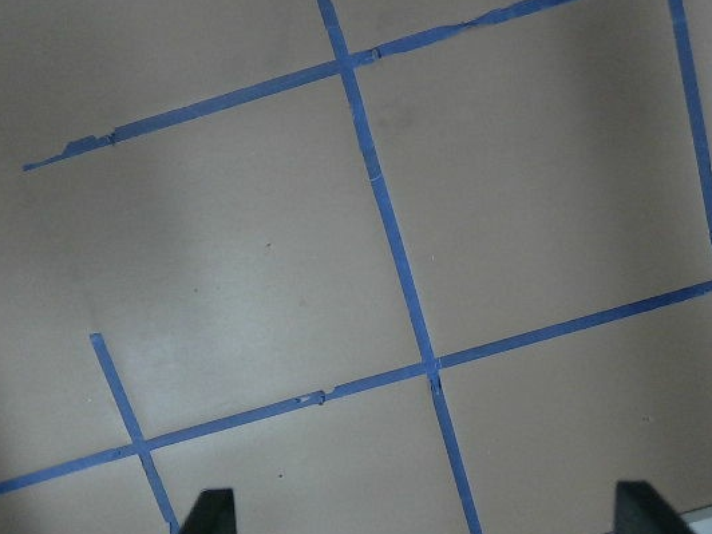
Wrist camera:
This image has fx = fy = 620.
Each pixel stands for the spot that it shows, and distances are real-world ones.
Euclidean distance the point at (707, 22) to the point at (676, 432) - 32.1cm
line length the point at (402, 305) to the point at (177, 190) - 19.2cm
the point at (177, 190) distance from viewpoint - 47.2cm
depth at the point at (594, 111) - 45.4cm
